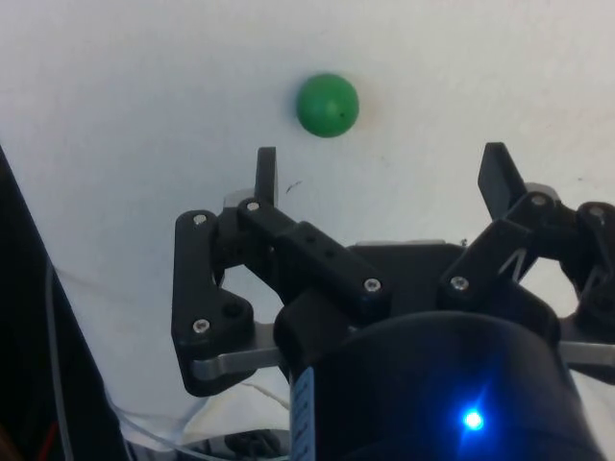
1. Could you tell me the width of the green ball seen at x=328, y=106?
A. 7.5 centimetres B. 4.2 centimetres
B.
